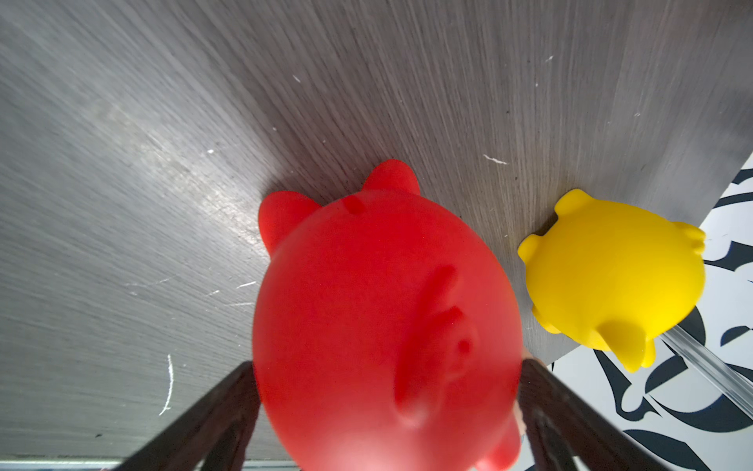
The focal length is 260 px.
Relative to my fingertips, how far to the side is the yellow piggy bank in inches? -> Right by 6.2 inches.
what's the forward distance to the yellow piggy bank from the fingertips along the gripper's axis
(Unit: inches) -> ~3.3 inches.
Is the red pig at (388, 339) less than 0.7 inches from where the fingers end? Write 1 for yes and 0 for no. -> 0
